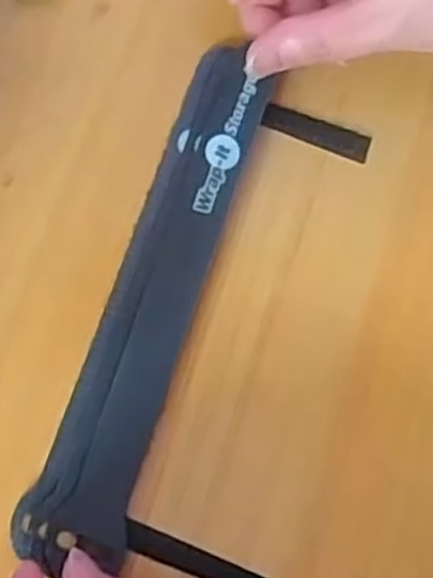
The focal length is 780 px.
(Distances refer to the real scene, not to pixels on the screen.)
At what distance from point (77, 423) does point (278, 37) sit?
157 millimetres

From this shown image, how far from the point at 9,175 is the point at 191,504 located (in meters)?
0.137

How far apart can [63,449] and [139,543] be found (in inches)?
1.61

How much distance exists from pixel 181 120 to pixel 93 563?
6.28 inches

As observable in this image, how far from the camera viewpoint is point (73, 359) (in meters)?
0.293

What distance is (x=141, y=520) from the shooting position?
0.290 meters

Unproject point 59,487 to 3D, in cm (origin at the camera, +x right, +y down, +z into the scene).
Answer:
(-5.6, 6.8, 28.4)

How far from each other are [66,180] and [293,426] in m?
0.122

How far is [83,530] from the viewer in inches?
11.13

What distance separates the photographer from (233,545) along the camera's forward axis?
29.5 centimetres

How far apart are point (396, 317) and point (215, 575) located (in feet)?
0.370

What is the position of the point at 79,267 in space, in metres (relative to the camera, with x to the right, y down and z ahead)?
(-0.052, -0.009, 0.295)

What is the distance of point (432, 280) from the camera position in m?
0.318

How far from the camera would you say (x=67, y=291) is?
11.56 inches

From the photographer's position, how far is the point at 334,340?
1.007ft

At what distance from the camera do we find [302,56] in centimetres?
28.2

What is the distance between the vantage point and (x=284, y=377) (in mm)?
302

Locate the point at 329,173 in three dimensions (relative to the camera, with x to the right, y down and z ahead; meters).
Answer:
(0.044, -0.046, 0.312)
